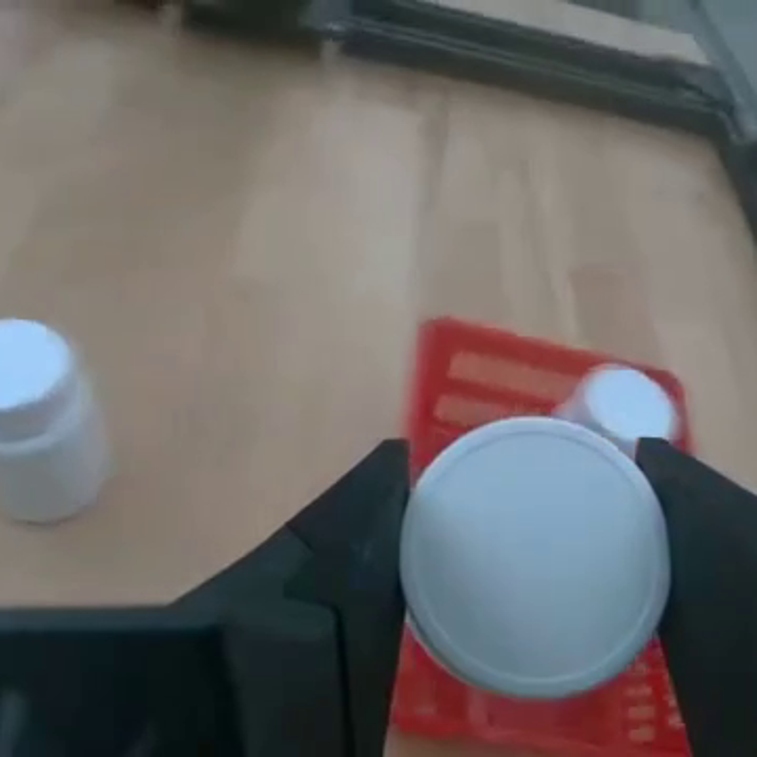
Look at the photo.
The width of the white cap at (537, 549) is 3 cm.
